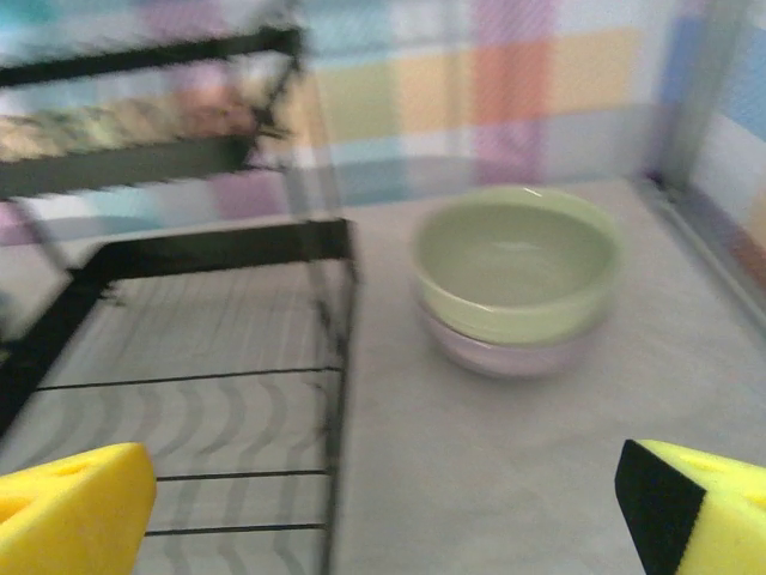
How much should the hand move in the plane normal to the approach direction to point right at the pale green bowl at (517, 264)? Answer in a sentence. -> The alignment correction needed for the pale green bowl at (517, 264) in gripper coordinates is 0.124m right and 0.096m down.
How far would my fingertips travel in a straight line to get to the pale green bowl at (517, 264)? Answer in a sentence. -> The gap between the jaw tips and the pale green bowl at (517, 264) is about 0.361m.
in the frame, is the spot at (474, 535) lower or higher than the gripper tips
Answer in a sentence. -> In the frame, the spot at (474, 535) appears lower than the gripper tips.
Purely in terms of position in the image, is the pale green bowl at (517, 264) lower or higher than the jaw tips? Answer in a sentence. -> The pale green bowl at (517, 264) is higher in the image.
